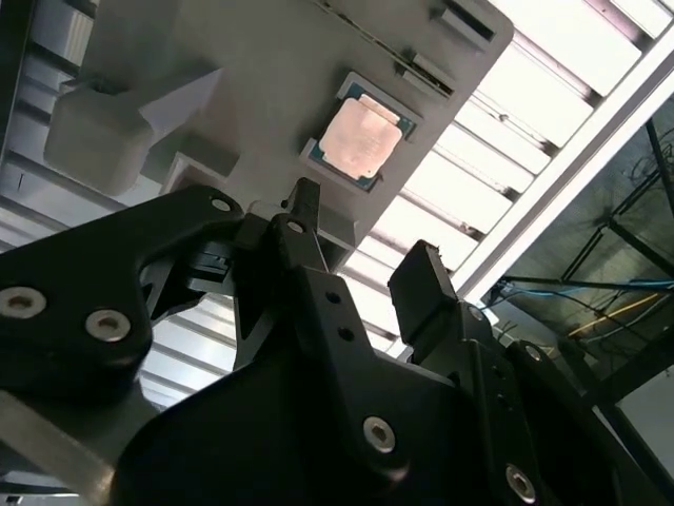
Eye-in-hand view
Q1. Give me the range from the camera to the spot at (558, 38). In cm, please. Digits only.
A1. 25.5

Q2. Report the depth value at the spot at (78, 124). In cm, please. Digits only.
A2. 13.7

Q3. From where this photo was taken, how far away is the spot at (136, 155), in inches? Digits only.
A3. 5.8

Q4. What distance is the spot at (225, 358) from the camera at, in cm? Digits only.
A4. 38.6

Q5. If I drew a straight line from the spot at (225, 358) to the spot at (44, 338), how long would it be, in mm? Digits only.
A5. 347

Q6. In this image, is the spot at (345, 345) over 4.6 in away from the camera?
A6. no

